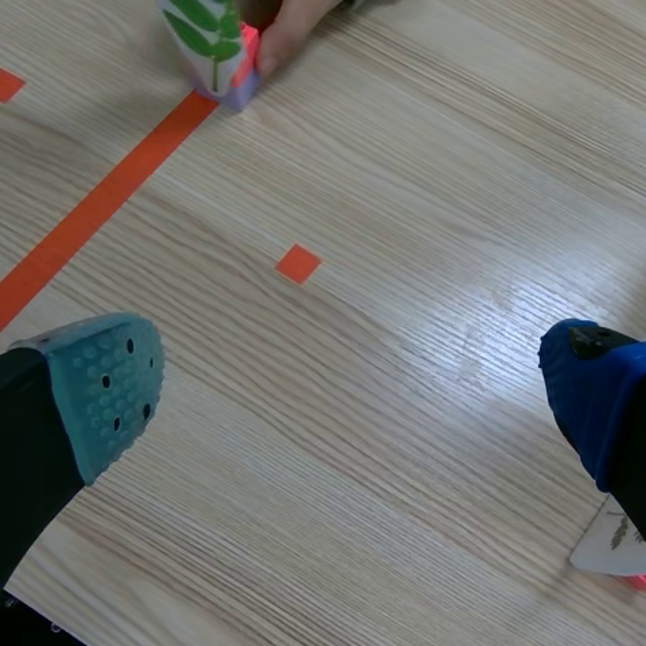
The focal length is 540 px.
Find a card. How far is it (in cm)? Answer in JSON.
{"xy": [206, 32], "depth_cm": 28.8}
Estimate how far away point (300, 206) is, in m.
0.33
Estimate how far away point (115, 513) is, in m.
0.25
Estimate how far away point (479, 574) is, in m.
0.27
